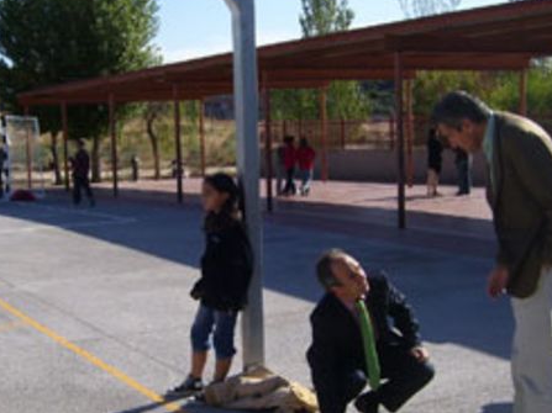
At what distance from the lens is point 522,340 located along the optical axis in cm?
444

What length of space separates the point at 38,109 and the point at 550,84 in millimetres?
19712

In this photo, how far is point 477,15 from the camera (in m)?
13.2

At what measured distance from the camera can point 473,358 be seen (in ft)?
23.2

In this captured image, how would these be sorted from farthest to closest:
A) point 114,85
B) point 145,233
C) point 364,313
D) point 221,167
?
point 221,167, point 114,85, point 145,233, point 364,313

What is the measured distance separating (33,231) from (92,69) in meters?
21.0

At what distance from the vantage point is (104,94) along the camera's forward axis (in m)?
30.8

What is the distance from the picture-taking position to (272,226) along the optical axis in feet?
55.7

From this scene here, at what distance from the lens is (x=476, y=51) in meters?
17.2

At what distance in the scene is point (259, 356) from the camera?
6188 mm

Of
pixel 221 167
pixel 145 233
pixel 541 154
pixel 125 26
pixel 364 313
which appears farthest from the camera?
pixel 221 167

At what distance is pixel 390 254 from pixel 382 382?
748 cm

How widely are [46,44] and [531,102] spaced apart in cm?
1845

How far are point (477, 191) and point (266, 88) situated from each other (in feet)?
19.3

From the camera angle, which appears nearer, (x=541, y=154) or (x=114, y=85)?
(x=541, y=154)

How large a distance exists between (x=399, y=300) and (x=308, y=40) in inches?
481

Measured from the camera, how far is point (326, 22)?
141ft

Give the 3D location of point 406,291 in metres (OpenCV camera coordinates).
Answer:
(1.35, 0.88, 10.00)

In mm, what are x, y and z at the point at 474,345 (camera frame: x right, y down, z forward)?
(1529, 1076, 7446)

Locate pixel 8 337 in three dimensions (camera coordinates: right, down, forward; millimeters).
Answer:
(-2358, 1151, 8298)

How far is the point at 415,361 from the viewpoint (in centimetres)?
525

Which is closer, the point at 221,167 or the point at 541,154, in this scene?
the point at 541,154
